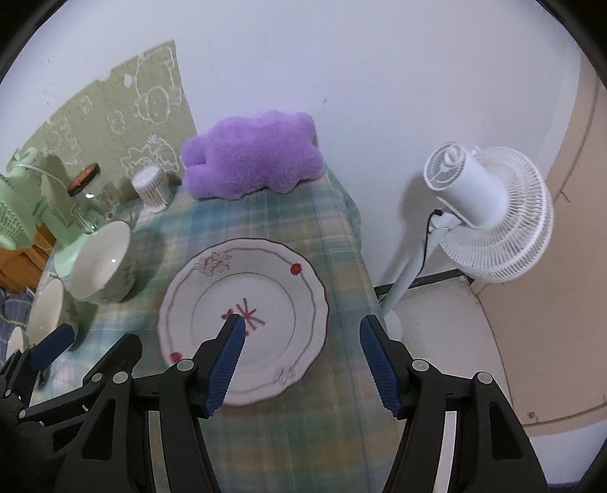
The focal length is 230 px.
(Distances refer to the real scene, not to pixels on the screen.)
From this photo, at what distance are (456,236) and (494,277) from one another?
11.7 cm

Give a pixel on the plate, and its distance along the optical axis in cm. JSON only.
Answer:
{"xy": [266, 273], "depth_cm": 25.7}

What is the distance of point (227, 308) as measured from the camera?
0.242 metres

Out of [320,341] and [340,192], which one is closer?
[320,341]

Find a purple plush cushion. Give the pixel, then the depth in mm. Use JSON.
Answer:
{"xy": [250, 159], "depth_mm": 307}

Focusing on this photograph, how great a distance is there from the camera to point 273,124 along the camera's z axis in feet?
0.978

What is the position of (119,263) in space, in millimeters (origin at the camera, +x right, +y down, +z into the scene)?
(-207, 4, 206)

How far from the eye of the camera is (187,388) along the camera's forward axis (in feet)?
0.209

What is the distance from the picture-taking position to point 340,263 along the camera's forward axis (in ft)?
0.893

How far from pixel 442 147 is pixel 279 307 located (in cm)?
36.3

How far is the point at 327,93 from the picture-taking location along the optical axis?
1.043ft

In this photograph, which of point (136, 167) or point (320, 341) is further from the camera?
point (136, 167)

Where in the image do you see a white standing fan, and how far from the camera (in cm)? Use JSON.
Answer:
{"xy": [493, 212], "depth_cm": 30.3}

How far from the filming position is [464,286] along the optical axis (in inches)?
39.56

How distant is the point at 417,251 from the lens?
0.476 metres

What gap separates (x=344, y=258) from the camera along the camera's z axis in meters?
0.276

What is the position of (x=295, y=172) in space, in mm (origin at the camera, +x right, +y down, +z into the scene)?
(-9, -129, 331)

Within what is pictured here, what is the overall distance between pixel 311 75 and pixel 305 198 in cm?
21.0

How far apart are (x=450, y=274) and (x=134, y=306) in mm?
1229
